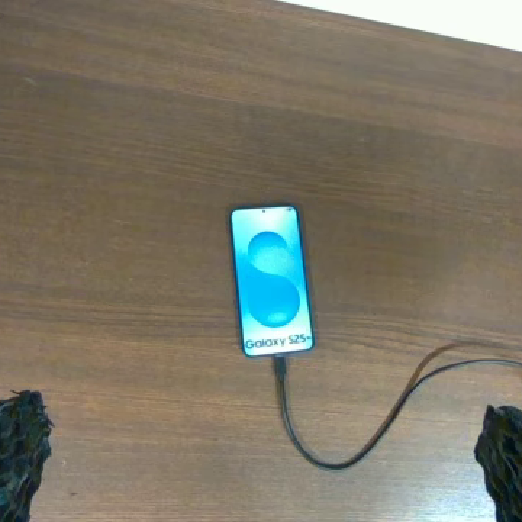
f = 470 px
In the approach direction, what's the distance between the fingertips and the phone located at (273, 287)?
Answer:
367 millimetres.
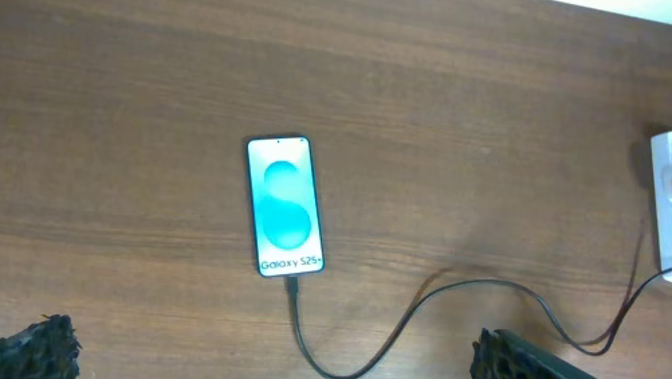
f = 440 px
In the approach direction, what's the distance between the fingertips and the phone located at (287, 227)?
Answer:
358 millimetres.
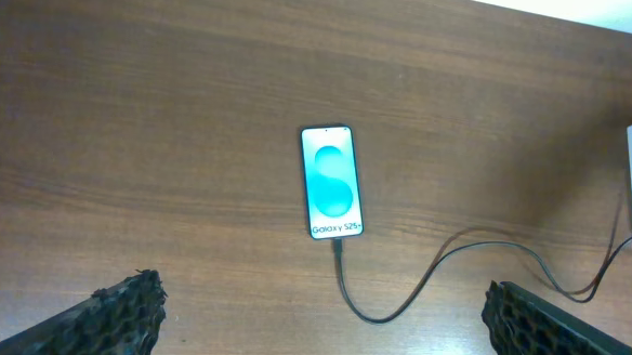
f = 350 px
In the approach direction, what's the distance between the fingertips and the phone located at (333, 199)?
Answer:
358 millimetres.
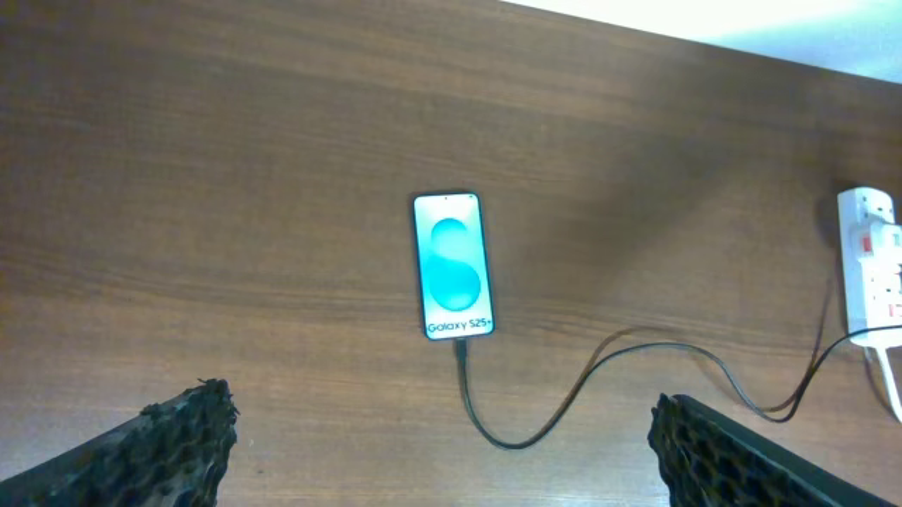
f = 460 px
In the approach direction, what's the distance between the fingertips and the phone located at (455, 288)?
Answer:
358 millimetres.
